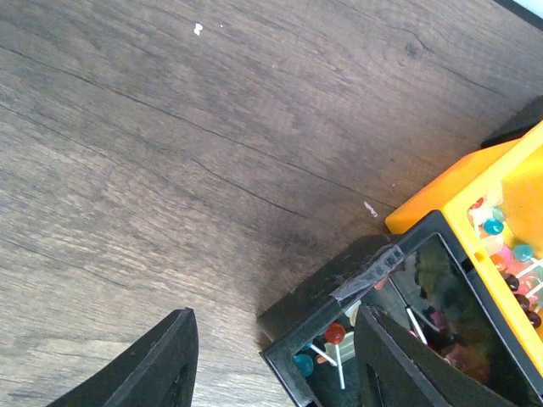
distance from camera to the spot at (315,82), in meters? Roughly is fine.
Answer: Looks like 0.26 m.
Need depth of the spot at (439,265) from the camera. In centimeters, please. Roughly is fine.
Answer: I'd say 20 cm.
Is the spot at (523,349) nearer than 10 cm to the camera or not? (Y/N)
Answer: N
